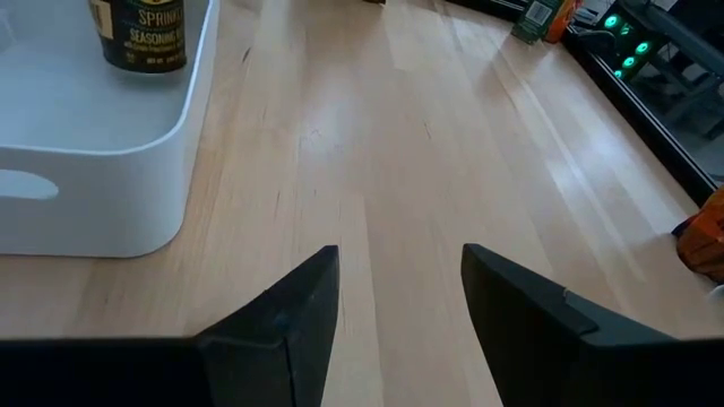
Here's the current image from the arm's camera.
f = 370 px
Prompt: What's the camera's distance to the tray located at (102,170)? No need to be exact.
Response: About 13 cm

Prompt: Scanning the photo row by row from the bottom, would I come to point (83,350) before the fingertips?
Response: Yes

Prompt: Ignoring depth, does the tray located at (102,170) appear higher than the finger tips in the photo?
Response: Yes

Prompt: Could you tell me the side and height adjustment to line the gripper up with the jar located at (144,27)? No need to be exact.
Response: 14 cm left, 8 cm up

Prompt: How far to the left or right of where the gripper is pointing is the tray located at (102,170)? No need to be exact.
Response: 10 cm left

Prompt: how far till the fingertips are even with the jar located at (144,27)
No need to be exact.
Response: About 14 cm

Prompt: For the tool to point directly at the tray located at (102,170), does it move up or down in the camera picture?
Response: Up

